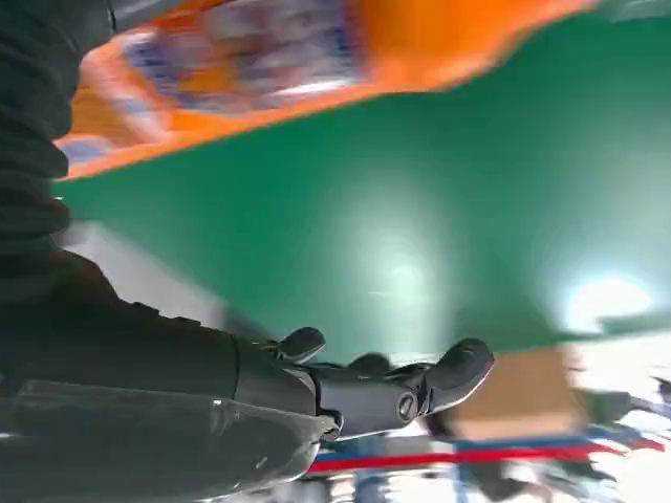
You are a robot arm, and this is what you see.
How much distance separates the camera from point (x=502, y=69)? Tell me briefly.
From the lens, point (x=502, y=69) is about 234mm away.
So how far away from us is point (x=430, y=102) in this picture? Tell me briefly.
The distance from the camera to point (x=430, y=102) is 257mm.
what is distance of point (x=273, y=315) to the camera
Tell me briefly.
Point (x=273, y=315) is at a depth of 578mm.
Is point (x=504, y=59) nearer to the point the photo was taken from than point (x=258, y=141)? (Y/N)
Y
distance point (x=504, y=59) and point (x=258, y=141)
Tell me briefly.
The straight-line distance between point (x=504, y=59) and point (x=258, y=141) is 152mm.
